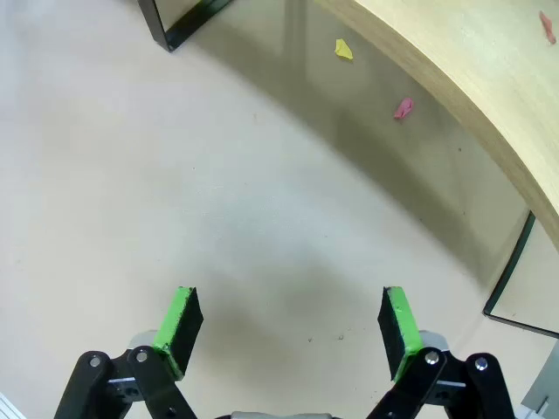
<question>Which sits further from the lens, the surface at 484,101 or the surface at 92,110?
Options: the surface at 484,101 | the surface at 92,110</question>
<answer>the surface at 92,110</answer>
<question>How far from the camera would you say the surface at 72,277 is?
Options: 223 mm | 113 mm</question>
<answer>223 mm</answer>
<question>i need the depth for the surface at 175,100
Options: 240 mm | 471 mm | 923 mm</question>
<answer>240 mm</answer>
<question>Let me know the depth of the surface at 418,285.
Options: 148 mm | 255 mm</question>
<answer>255 mm</answer>
